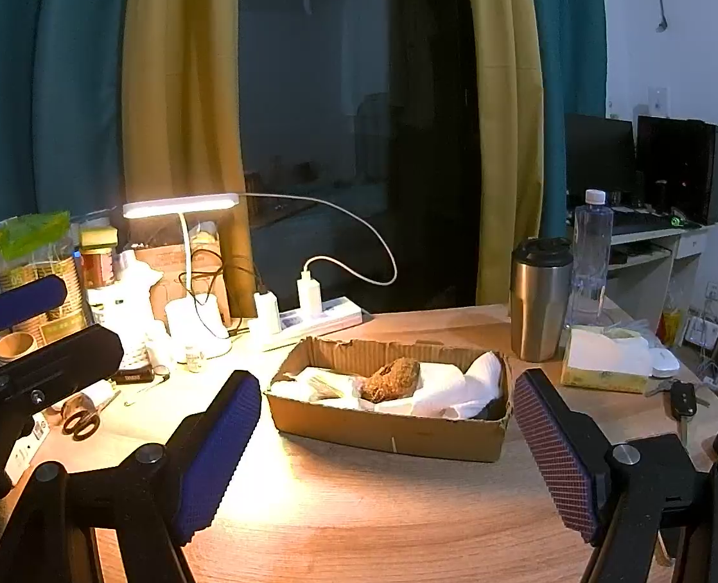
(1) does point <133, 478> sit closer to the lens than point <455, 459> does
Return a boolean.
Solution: true
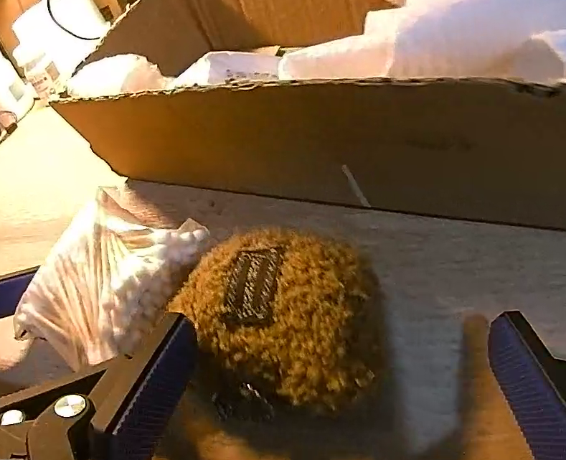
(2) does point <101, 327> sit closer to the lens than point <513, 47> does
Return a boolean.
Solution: false
